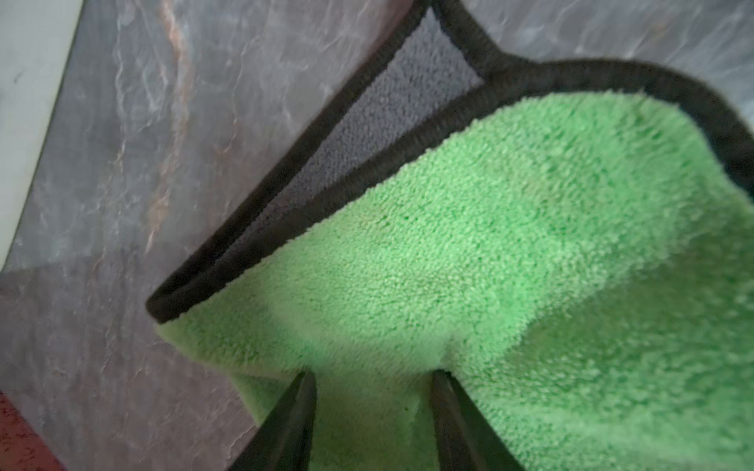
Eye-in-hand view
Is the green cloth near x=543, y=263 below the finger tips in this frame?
No.
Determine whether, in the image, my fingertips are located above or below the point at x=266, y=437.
Above.
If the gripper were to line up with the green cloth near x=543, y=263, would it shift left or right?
Right.
